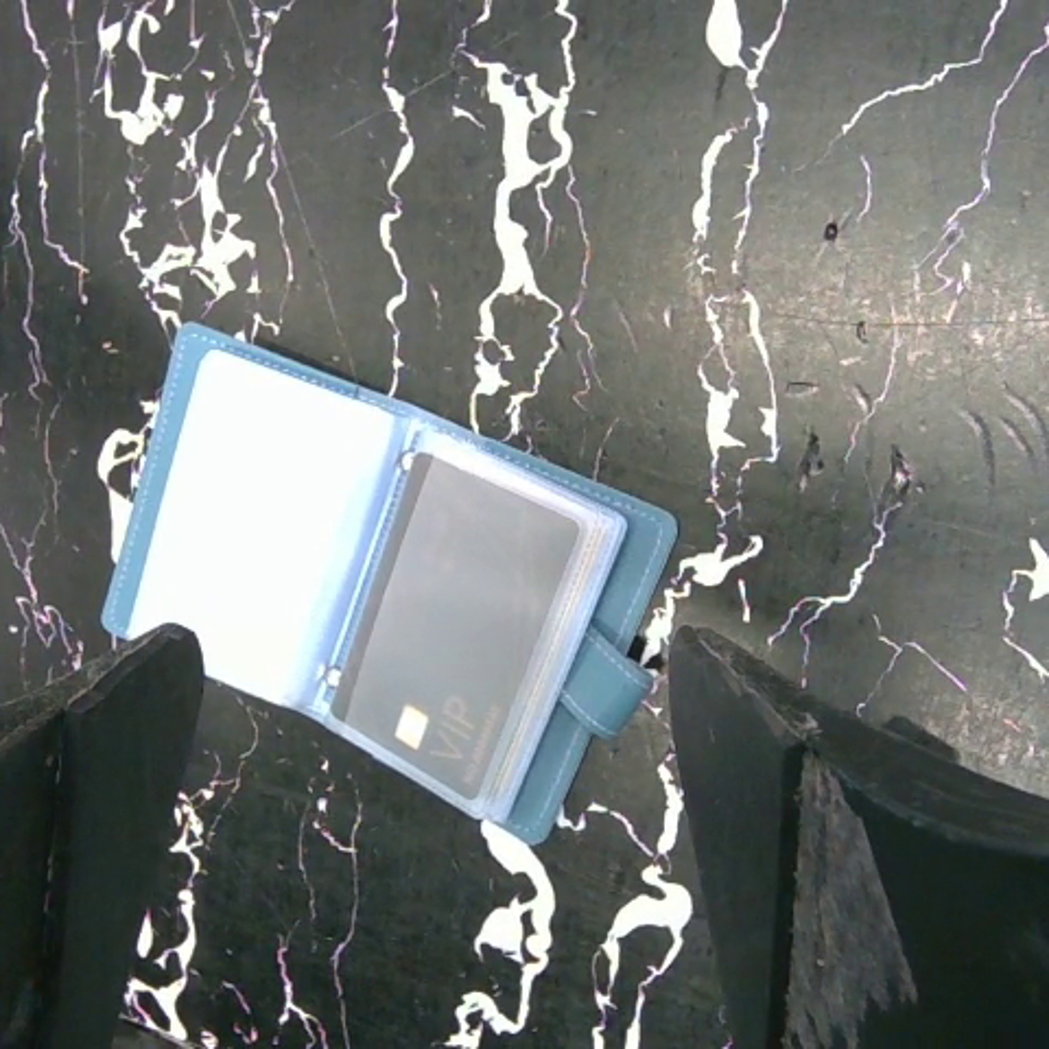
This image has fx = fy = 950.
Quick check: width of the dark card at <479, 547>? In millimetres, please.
Around 51mm across.

